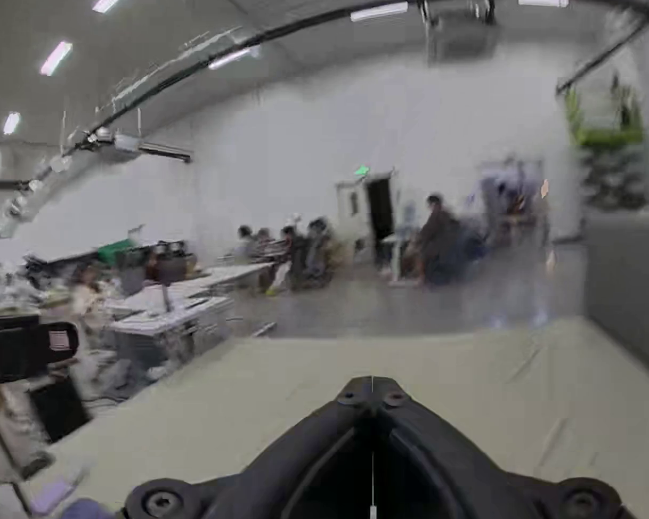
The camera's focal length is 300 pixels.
**Need the camera-distance difference: the point at (495, 302) minus the point at (138, 338). In m, please. Roughly is fine. Tell me briefly.**
About 1.0 m.

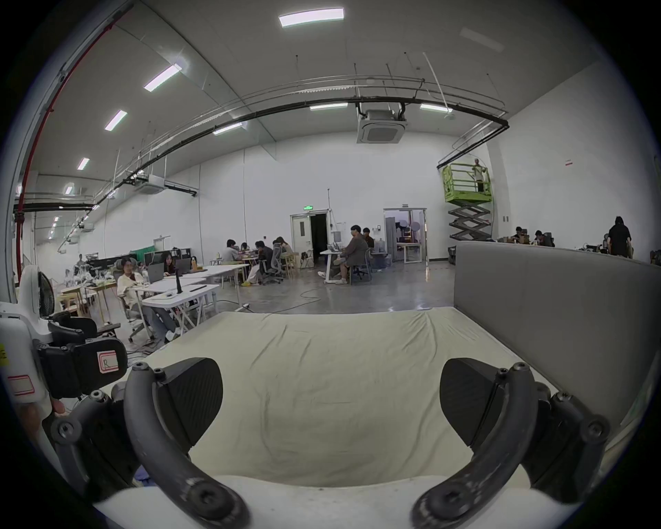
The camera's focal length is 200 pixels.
**Need the camera-distance difference: the point at (306, 209) minus the point at (414, 420). In m, please. Roughly is fine. Tell me briefly.**
About 6.6 m.

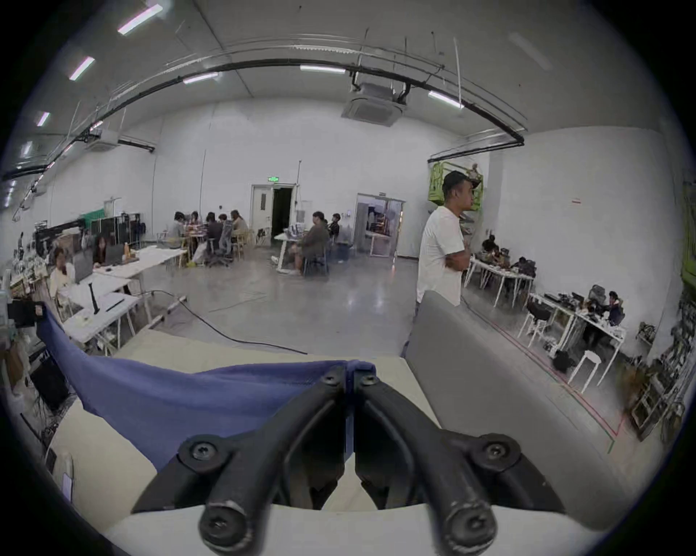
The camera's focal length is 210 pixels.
**Need the camera-distance difference: the point at (347, 146) minus the point at (182, 214). In m, please. Roughly is fine. Tell me briefly.**
About 2.2 m.

